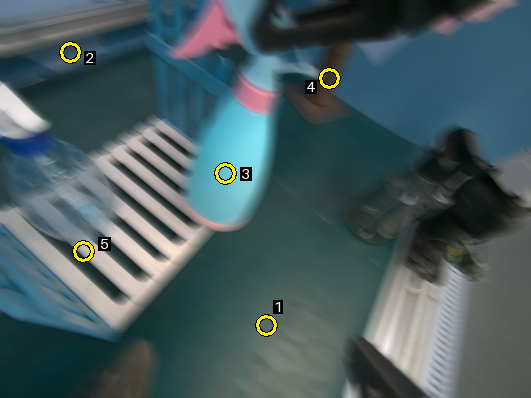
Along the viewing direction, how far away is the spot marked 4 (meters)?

Roughly 0.513 m.

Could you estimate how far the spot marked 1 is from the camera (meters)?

Roughly 0.285 m.

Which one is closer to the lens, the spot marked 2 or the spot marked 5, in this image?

The spot marked 5.

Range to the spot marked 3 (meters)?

Roughly 0.198 m.

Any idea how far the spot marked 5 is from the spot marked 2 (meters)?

Roughly 0.395 m.

